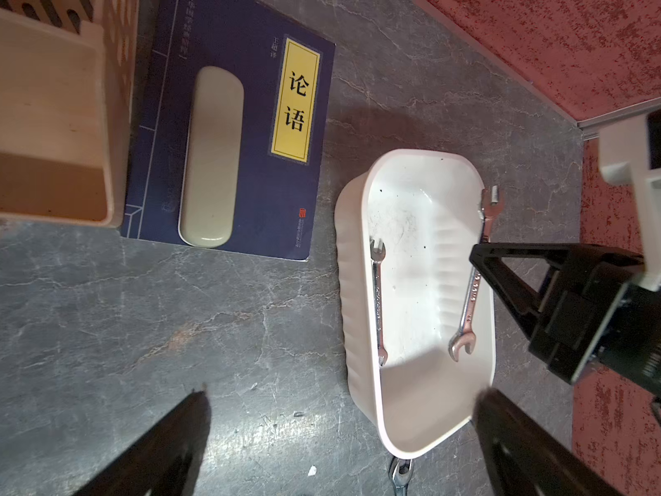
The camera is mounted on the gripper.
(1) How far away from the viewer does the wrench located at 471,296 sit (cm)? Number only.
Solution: 26.3
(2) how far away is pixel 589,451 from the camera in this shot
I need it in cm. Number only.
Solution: 57.6
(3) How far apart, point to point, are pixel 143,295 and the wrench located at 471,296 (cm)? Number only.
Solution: 27.3
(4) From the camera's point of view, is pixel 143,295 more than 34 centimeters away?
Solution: No
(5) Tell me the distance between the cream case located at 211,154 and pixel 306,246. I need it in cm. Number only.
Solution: 10.1
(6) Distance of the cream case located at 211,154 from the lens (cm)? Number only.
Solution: 17.2
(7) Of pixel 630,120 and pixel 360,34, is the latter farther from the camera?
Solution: Yes
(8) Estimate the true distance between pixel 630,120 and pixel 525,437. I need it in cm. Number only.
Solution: 18.5
